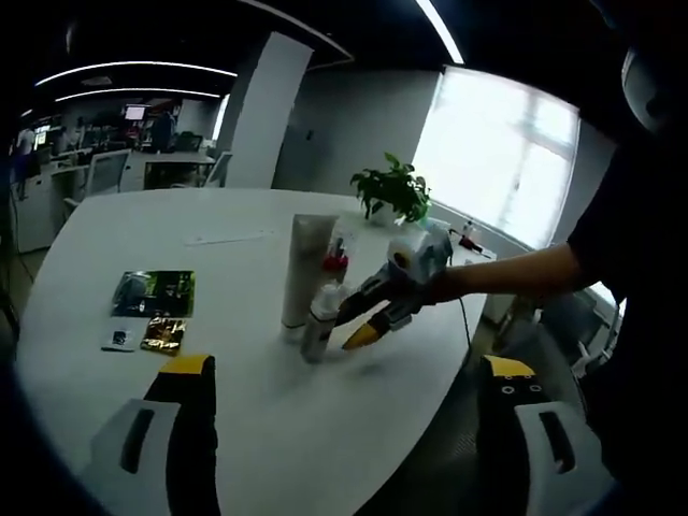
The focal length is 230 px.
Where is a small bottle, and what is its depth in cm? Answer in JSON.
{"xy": [320, 319], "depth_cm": 25.5}
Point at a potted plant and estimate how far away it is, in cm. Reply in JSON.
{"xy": [392, 194], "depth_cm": 100.7}
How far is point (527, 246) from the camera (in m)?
1.785
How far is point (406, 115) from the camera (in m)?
2.337
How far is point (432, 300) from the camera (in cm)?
33.5
